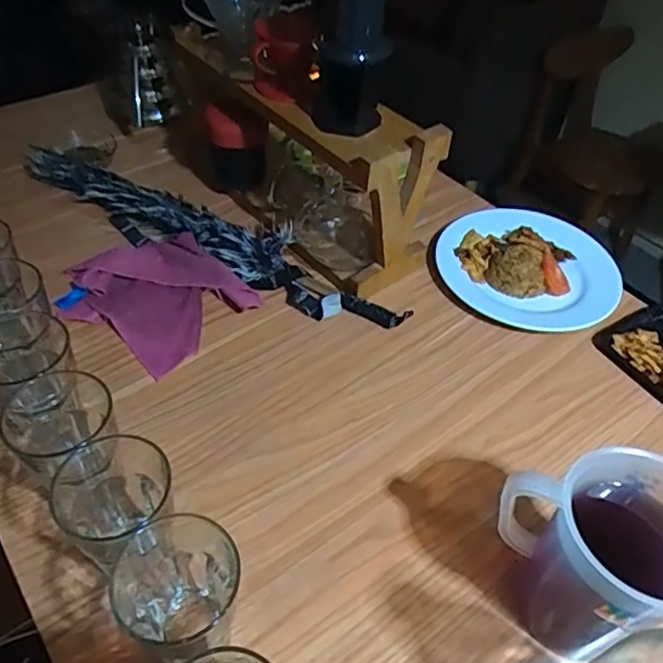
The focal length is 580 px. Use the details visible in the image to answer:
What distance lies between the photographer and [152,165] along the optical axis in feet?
3.198

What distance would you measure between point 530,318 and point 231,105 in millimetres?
512

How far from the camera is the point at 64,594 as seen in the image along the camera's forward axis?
1.686ft

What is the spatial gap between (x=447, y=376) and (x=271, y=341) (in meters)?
0.222

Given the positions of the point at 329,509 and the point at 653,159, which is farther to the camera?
the point at 653,159

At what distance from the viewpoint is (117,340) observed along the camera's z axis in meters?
0.704

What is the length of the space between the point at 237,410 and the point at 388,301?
0.871 ft

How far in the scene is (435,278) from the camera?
812mm

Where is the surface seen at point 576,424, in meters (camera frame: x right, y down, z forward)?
(0.281, 0.107, 0.666)

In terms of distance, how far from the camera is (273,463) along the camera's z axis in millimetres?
610

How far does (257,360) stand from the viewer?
70.7cm

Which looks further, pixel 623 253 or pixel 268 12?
pixel 623 253

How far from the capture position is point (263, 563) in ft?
1.760

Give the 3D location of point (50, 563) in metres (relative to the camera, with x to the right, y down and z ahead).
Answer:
(-0.254, 0.210, 0.525)

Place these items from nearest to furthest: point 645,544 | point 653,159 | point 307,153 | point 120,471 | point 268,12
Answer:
point 645,544, point 120,471, point 268,12, point 307,153, point 653,159

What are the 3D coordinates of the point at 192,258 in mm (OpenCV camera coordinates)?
(-190, -100, 792)

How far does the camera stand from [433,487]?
59.9 cm

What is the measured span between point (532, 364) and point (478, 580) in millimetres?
291

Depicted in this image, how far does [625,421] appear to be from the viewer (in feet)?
2.213

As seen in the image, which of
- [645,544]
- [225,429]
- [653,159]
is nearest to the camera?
[645,544]

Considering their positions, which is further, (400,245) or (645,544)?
(400,245)

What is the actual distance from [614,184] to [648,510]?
198.8 centimetres

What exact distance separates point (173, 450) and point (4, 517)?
16.5 centimetres
